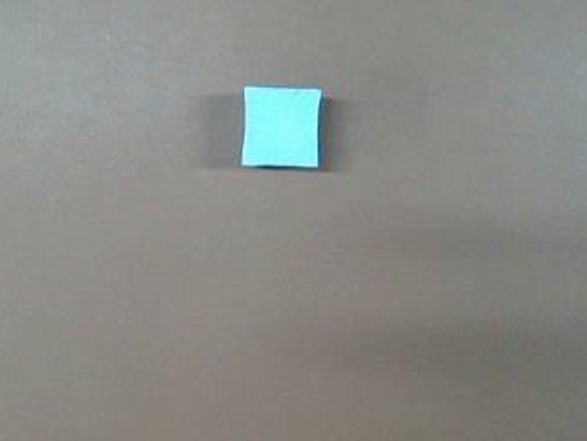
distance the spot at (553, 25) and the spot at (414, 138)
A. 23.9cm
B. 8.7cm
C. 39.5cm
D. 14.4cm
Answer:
D
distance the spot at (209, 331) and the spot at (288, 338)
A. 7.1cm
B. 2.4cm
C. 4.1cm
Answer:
A
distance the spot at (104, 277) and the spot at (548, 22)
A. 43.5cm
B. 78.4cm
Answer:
A
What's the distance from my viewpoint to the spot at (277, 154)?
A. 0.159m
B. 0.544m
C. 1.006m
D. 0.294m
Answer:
B
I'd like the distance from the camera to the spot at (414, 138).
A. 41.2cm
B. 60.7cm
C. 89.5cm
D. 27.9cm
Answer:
B
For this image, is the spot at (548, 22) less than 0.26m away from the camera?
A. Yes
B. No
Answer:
B
